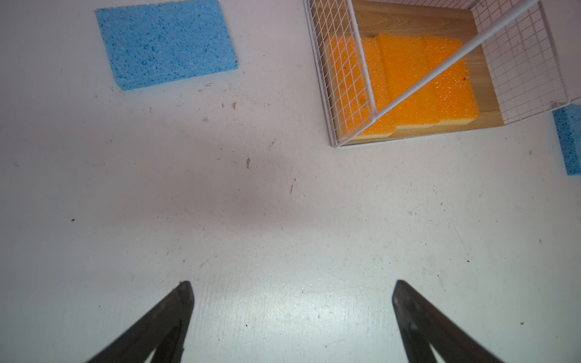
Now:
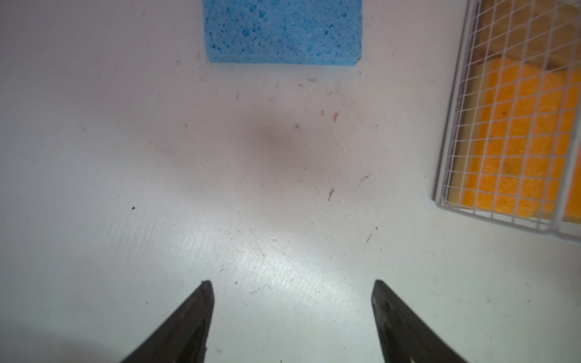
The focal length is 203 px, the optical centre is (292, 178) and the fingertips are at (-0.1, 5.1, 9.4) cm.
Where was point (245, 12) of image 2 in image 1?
[140, 50]
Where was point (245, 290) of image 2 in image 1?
[194, 265]
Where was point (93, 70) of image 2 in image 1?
[19, 117]
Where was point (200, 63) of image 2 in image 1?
[115, 93]
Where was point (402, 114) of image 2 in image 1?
[285, 91]
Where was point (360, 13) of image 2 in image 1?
[227, 33]
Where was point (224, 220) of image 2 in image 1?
[160, 209]
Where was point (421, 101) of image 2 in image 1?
[296, 80]
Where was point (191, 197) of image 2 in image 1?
[126, 197]
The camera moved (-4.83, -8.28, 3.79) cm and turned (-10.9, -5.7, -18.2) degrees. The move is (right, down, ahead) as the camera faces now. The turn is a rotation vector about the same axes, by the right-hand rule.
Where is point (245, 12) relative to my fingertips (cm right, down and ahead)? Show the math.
In image 1: (140, 50)
Lens distortion: small
With the camera's turn undone = (140, 50) rotated by (10.9, 5.7, 18.2) degrees = (204, -47)
Parallax in y = -47 - 12 = -59 px
Pixels from centre = -47 - 178 = -225 px
Depth = (focal length · move down - pixels from centre · move ahead) / parallax = (203 · (-8.28) - (-225) · 3.79) / (-59) = (-1680.84 - (-852.75)) / (-59) = -828.09 / (-59) = 14.0 cm
Right of the camera ≈ -3.3 cm
Down from the camera ≈ -10.7 cm
Offset = (right, down, depth) - fingertips = (-3.3, -10.7, 14.0) - (-0.1, 5.1, 9.4) = (-3.2, -15.8, 4.6) cm
Between the fingers? no
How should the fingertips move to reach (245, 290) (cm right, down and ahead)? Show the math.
In image 1: (194, 265)
Lens distortion: small
With the camera's turn undone = (194, 265) rotated by (10.9, 5.7, 18.2) degrees = (207, 192)
Parallax in y = 192 - 290 = -98 px
Pixels from centre = 192 - 178 = 14 px
Depth = (focal length · move down - pixels from centre · move ahead) / parallax = (203 · (-8.28) - 14 · 3.79) / (-98) = (-1680.84 - 53.06) / (-98) = -1733.9 / (-98) = 17.7 cm
Right of the camera ≈ -4.1 cm
Down from the camera ≈ 9.1 cm
Offset = (right, down, depth) - fingertips = (-4.1, 9.1, 17.7) - (-0.1, 5.1, 9.4) = (-4.0, 4.0, 8.3) cm
Between the fingers? no
